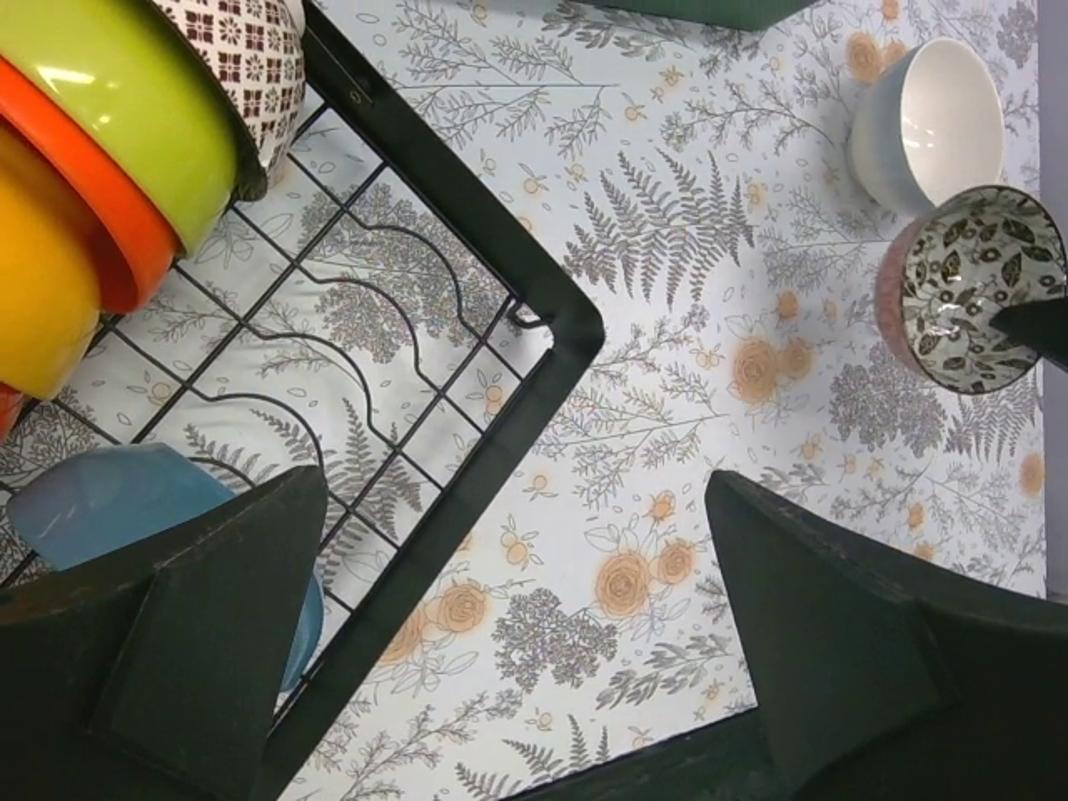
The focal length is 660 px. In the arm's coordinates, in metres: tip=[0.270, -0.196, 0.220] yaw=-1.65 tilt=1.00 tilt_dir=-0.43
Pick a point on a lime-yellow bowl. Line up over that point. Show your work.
Lime-yellow bowl: pixel (109, 62)
Where the gripper would land: (329, 455)
Offset right in the image ≈ -0.088 m
Offset up in the image ≈ 0.116 m
Image right, in the arm's axes = (cos(yaw), sin(yaw)) = (cos(-1.65), sin(-1.65)) = (-0.079, -0.997)
Image up, in the arm's axes = (-sin(yaw), cos(yaw)) = (0.997, -0.079)
Move = offset right · image right + offset up · image up = -0.088 · (-0.079, -0.997) + 0.116 · (0.997, -0.079) = (0.123, 0.079) m
Target = tip + move = (0.270, -0.196) + (0.123, 0.079) = (0.393, -0.117) m
Distance to move = √(0.123² + 0.079²) = 0.146 m
Lined up to begin with (within 0.02 m)? 0.146 ≥ 0.02, so no
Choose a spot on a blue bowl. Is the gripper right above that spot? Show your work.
Blue bowl: pixel (105, 499)
Where the gripper would land: (329, 455)
Offset right in the image ≈ -0.087 m
Offset up in the image ≈ -0.010 m
Image right, in the arm's axes = (cos(yaw), sin(yaw)) = (cos(-1.65), sin(-1.65)) = (-0.079, -0.997)
Image up, in the arm's axes = (-sin(yaw), cos(yaw)) = (0.997, -0.079)
Move = offset right · image right + offset up · image up = -0.087 · (-0.079, -0.997) + (-0.010) · (0.997, -0.079) = (-0.003, 0.088) m
Target = tip + move = (0.270, -0.196) + (-0.003, 0.088) = (0.267, -0.108) m
Distance to move = √((-0.003)² + 0.088²) = 0.088 m
Lined up (within 0.02 m)? 0.088 ≥ 0.02, so no
